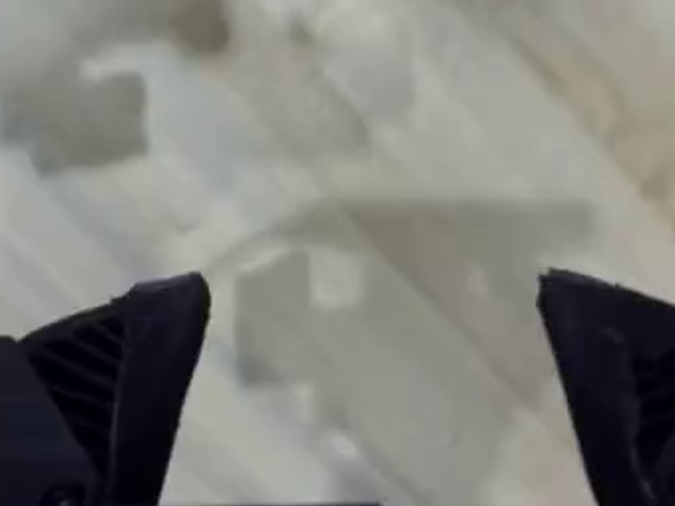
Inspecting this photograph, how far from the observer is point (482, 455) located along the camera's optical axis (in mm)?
432

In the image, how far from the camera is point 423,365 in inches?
16.79

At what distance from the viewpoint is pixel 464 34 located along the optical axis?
409 mm

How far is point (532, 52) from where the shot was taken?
411mm

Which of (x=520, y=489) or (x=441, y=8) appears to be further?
(x=520, y=489)

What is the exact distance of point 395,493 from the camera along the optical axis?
0.43 metres

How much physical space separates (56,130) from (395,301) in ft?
0.70

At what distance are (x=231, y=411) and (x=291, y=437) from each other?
38mm

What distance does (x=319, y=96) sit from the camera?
411 millimetres

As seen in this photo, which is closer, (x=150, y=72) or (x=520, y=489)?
(x=150, y=72)

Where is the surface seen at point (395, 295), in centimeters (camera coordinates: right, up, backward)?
(3.4, -2.5, -42.2)

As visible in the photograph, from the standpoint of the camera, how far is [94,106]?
0.41m

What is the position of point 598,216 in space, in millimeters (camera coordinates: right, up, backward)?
(153, 22, -420)

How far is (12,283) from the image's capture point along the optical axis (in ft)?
1.37

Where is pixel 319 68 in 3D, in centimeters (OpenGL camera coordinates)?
(-1.0, 10.4, -40.9)

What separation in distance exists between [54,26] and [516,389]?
1.091ft

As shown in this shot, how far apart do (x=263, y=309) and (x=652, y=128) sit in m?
0.25

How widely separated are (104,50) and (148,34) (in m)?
0.03

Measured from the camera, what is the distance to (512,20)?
0.41 m

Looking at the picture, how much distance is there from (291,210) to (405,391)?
0.12 m
